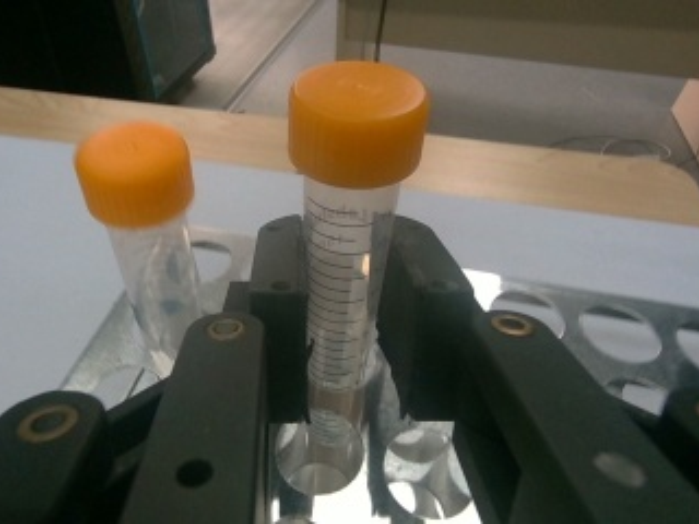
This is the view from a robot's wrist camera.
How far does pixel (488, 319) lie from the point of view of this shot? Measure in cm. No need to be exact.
8 cm.
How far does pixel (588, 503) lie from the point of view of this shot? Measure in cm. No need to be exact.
5 cm.
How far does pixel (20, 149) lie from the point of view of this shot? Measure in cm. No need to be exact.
30 cm.
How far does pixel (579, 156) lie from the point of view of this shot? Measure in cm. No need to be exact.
36 cm.
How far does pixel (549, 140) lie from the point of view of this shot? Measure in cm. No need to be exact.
167 cm.
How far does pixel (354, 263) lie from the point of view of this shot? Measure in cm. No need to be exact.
8 cm.
